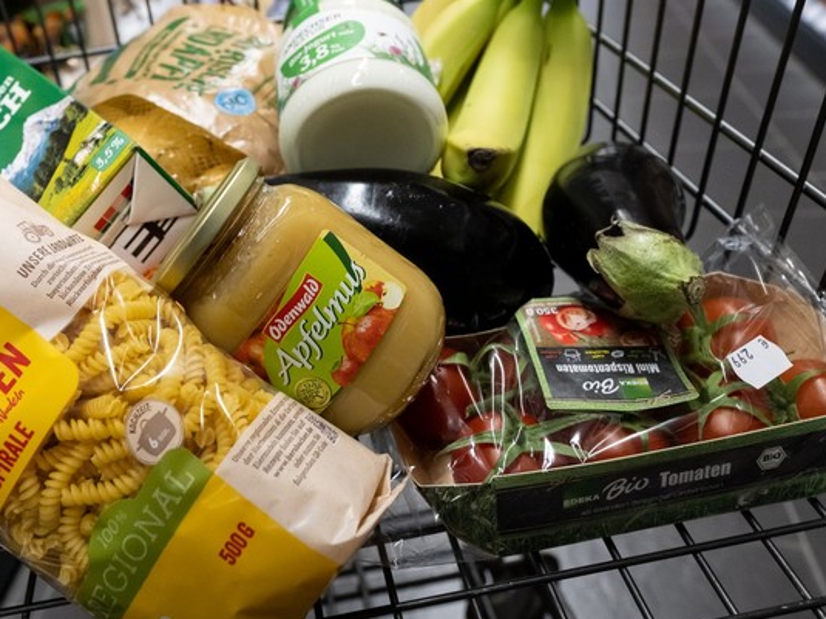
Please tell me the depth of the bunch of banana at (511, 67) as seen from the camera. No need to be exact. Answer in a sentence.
The bunch of banana at (511, 67) sits 0.54 meters from the camera.
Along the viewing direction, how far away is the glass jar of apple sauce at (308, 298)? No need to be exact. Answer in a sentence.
The glass jar of apple sauce at (308, 298) lies at roughly 0.34 meters from the camera.
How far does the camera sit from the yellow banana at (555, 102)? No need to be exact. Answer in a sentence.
From the look of it, the yellow banana at (555, 102) is 0.55 meters from the camera.
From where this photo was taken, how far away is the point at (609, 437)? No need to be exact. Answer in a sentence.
The distance from the camera to the point at (609, 437) is 0.35 meters.
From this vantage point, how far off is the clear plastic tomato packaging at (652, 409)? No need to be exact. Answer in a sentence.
In camera coordinates, the clear plastic tomato packaging at (652, 409) has a depth of 0.36 meters.
